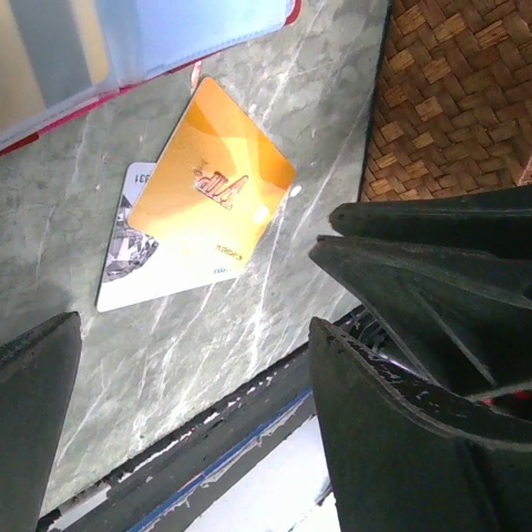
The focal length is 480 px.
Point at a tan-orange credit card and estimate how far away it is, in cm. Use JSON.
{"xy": [222, 176], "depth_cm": 18.1}
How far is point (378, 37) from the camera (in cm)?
22.0
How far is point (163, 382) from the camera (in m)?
0.228
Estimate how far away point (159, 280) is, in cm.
18.5
